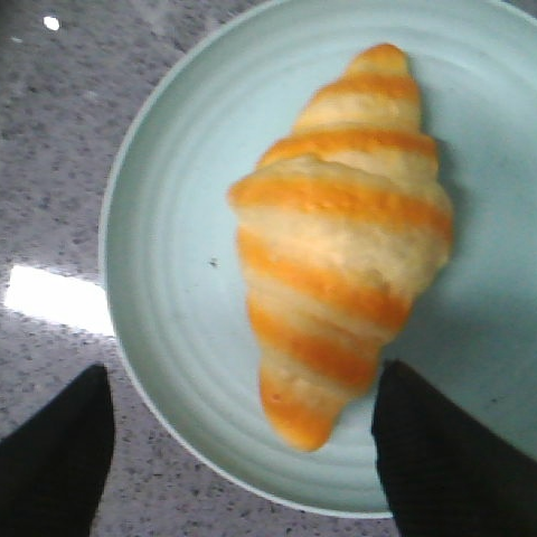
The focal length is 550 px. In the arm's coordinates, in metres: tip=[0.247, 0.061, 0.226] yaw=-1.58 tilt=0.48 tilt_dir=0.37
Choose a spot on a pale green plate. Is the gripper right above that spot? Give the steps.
Pale green plate: pixel (507, 335)
Where the gripper would land: (295, 363)
Offset right in the image ≈ 0.079 m
Offset up in the image ≈ 0.007 m
Image right, in the arm's axes = (cos(yaw), sin(yaw)) = (cos(-1.58), sin(-1.58)) = (-0.009, -1.000)
Image up, in the arm's axes = (-sin(yaw), cos(yaw)) = (1.000, -0.009)
Move = offset right × image right + offset up × image up = 0.079 × (-0.009, -1.000) + 0.007 × (1.000, -0.009) = (0.006, -0.079) m
Target = tip + move = (0.247, 0.061) + (0.006, -0.079) = (0.253, -0.018) m
Distance to move = √(0.006² + (-0.079)²) = 0.079 m
Lined up (within 0.02 m)? 0.079 ≥ 0.02, so no
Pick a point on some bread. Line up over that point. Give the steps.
Bread: pixel (342, 207)
Where the gripper would land: (295, 363)
Offset right in the image ≈ 0.020 m
Offset up in the image ≈ 0.053 m
Image right, in the arm's axes = (cos(yaw), sin(yaw)) = (cos(-1.58), sin(-1.58)) = (-0.009, -1.000)
Image up, in the arm's axes = (-sin(yaw), cos(yaw)) = (1.000, -0.009)
Move = offset right × image right + offset up × image up = 0.020 × (-0.009, -1.000) + 0.053 × (1.000, -0.009) = (0.053, -0.020) m
Target = tip + move = (0.247, 0.061) + (0.053, -0.020) = (0.300, 0.041) m
Distance to move = √(0.053² + (-0.020)²) = 0.057 m
Already lined up (within 0.02 m)? 0.057 ≥ 0.02, so no
